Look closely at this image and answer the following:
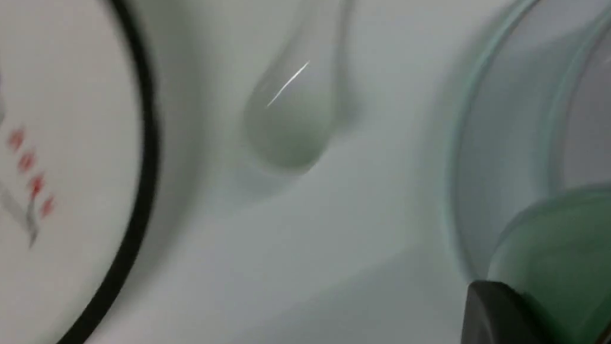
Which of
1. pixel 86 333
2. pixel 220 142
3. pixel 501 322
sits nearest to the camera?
pixel 501 322

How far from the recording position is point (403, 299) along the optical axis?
0.802 ft

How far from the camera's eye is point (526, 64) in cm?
24.5

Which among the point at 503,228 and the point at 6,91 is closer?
the point at 6,91

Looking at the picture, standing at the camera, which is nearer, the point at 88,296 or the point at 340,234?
the point at 88,296

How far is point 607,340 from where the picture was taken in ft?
0.31

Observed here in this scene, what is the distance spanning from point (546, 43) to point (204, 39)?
0.15m

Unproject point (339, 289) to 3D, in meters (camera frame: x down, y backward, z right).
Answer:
(0.053, -0.241, 0.016)

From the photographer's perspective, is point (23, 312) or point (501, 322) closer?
point (501, 322)

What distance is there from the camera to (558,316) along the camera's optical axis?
100 millimetres

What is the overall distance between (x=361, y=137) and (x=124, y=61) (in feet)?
0.34

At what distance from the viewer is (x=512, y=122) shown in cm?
24.3

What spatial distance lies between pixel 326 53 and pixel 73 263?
13.9 centimetres

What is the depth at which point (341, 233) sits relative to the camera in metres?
0.24

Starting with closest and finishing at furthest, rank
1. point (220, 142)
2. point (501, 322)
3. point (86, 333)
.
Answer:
1. point (501, 322)
2. point (86, 333)
3. point (220, 142)

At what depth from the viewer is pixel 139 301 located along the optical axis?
231mm

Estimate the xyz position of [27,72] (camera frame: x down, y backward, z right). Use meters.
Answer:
(-0.039, -0.216, -0.110)

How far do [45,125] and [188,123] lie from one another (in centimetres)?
5.6

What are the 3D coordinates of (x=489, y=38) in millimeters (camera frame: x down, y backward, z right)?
(-60, -244, 83)

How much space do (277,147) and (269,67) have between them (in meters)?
0.04

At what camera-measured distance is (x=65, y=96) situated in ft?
0.71

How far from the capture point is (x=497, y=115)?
0.24 metres

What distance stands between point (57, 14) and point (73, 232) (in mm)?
86
